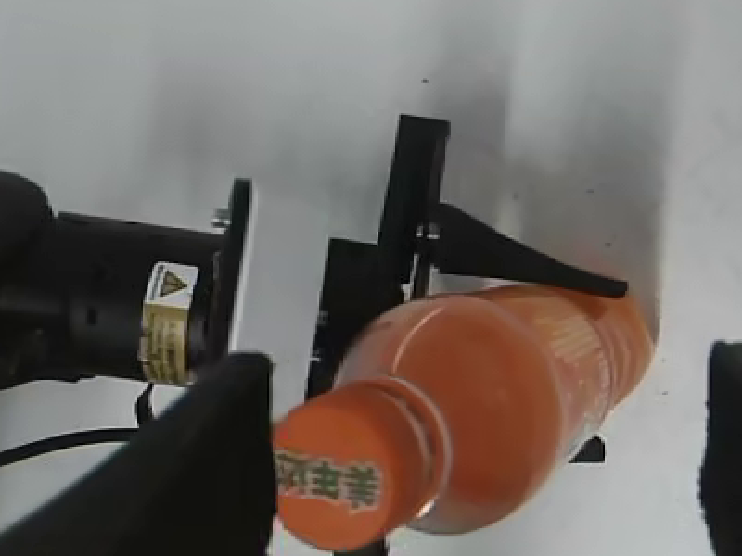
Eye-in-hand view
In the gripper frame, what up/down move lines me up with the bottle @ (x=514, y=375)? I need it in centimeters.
Down 4.4 centimeters

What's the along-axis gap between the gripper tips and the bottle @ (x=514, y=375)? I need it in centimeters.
About 7.7 centimeters

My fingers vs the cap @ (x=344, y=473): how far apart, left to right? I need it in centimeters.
Left 2.6 centimeters

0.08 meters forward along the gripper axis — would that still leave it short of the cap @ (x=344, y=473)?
No

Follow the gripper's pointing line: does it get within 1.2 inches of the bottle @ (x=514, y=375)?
No

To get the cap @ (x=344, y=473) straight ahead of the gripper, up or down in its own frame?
Down

